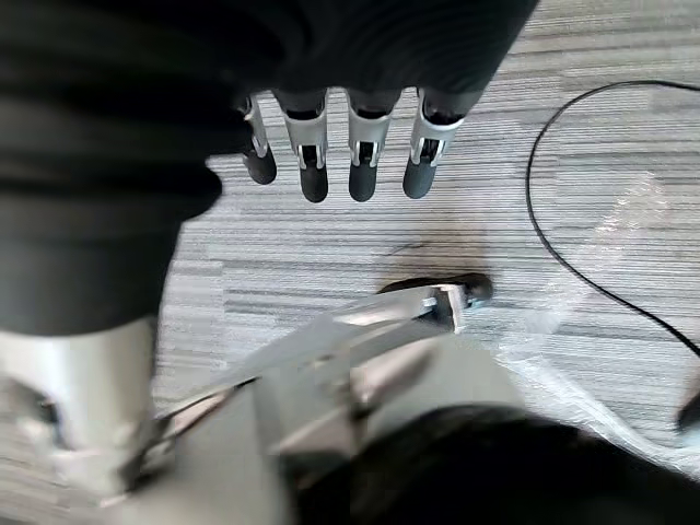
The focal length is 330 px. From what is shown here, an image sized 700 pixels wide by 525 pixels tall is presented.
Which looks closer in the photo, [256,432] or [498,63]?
[498,63]

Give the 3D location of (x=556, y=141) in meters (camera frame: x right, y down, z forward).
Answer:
(0.325, -0.202, 0.499)

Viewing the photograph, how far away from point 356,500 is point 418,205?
523mm

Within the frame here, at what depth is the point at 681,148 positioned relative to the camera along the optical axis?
451 millimetres

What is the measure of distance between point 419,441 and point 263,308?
56.1 cm

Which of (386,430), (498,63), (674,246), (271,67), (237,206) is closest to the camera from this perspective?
(271,67)

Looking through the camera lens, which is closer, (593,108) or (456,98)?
(456,98)

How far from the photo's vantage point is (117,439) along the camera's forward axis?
0.074 metres

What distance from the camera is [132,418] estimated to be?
7.6 centimetres

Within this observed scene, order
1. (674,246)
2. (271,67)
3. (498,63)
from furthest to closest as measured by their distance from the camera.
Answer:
(674,246) > (498,63) > (271,67)

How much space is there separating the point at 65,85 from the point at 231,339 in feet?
2.131

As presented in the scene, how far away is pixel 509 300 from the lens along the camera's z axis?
0.537 meters

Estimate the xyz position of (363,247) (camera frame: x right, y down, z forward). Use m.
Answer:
(0.039, -0.049, 0.580)

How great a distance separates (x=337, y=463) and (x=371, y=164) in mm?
138

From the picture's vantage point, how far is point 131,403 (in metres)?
0.074

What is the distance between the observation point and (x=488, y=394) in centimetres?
11.4

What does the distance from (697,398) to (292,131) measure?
699mm

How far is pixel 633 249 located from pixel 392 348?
0.542 metres

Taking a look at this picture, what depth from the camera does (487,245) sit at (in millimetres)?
537

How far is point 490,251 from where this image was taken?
0.537m

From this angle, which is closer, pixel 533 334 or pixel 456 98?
pixel 456 98

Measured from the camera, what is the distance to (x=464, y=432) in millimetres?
89

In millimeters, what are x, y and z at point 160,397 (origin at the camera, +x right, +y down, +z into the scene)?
(-377, 254, 686)
